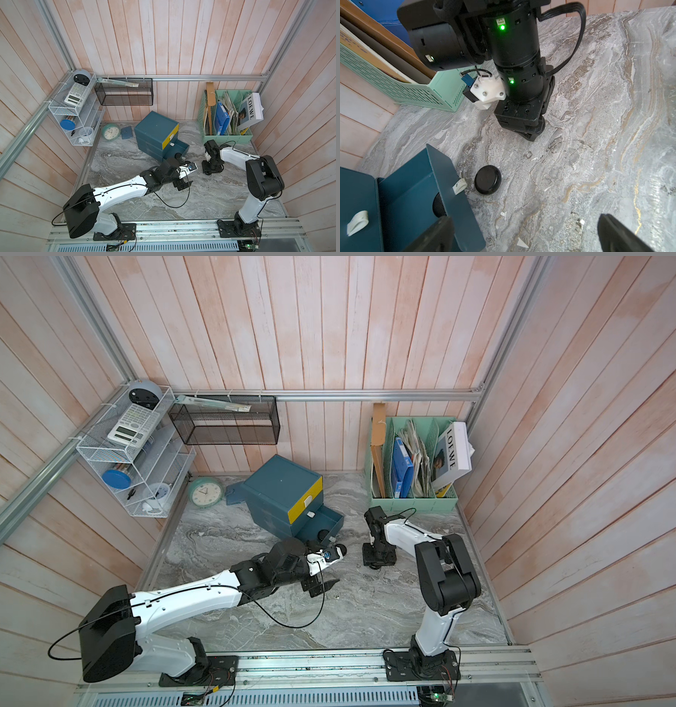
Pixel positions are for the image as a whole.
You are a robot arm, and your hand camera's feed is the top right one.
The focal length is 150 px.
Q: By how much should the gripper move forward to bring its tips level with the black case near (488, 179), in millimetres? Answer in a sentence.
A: Ignoring sideways offset, the black case near (488, 179) is ahead of the fingertips along the approach axis by 140 mm.
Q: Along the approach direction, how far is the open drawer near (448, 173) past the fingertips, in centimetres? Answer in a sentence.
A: Looking down the gripper's axis, the fingertips are behind the open drawer near (448, 173) by 15.2 cm.
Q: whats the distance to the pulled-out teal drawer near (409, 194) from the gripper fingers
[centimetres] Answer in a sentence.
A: Measured from the fingertips, the pulled-out teal drawer near (409, 194) is 31.6 cm away.
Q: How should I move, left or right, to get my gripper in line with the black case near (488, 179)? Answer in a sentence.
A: To center on the black case near (488, 179), the arm must translate left.
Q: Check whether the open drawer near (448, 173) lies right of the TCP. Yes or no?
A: no
